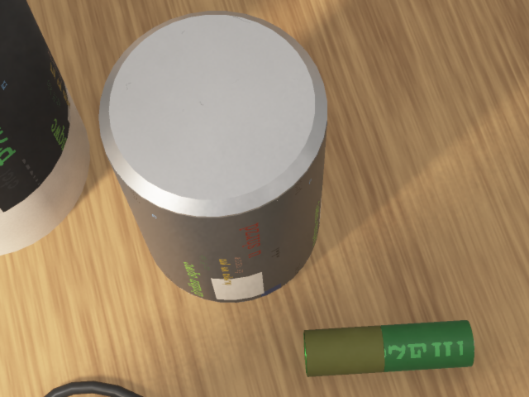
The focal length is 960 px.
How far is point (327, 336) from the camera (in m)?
0.372
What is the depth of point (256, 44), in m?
0.314
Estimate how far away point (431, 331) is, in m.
0.371
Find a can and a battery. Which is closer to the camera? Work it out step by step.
Can: at (219, 150), depth: about 30.0 cm
Battery: at (388, 348), depth: about 36.9 cm
Depths: 30.0 < 36.9
Closer to the camera: can
